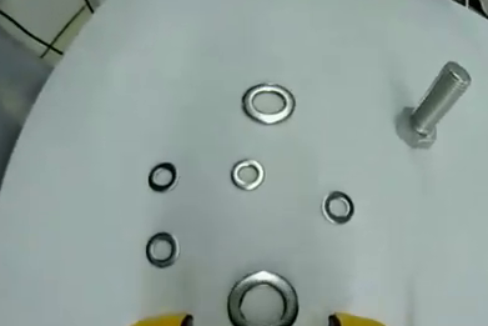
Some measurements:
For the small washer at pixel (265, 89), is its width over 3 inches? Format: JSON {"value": false}
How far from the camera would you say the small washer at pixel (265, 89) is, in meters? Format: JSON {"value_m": 0.175}
